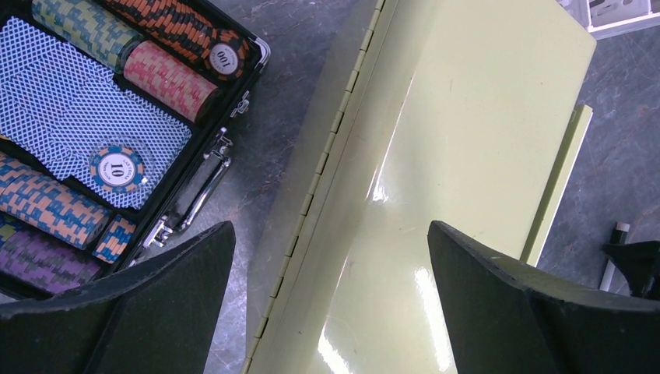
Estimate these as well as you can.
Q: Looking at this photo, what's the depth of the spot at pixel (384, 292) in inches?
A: 7.3
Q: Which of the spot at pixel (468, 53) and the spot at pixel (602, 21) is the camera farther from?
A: spot at pixel (602, 21)
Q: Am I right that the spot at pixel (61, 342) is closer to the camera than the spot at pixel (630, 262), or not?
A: Yes
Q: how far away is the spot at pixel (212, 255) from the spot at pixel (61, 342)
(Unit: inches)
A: 2.6
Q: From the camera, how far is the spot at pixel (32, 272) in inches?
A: 10.6
